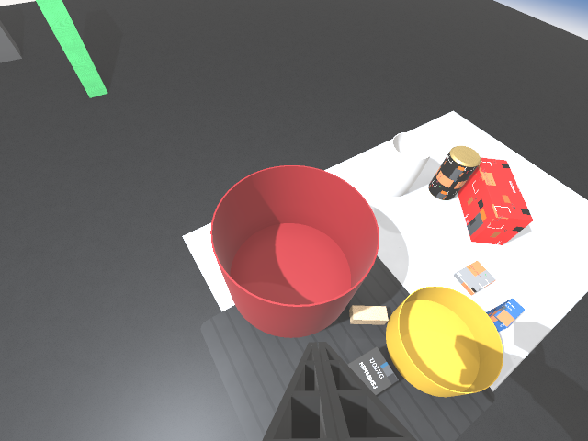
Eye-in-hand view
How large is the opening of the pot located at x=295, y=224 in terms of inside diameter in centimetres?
24.9
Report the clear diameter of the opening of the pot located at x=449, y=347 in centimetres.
16.1
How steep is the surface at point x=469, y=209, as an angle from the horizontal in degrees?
90
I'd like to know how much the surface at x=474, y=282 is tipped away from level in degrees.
0
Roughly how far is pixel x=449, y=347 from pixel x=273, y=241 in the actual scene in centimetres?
38.1
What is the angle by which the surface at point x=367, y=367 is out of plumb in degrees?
90
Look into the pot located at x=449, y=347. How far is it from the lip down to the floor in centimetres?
6.2
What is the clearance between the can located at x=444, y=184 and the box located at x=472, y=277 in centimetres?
16.8
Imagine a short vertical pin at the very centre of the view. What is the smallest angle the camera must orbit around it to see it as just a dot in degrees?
35
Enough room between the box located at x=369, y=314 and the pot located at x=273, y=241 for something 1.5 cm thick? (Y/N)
N
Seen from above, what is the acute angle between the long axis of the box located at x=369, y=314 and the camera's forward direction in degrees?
86
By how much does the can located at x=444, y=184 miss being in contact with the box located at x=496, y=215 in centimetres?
0.8
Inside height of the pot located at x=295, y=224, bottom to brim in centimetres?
17.0
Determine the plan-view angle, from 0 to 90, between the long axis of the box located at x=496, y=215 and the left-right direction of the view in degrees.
84
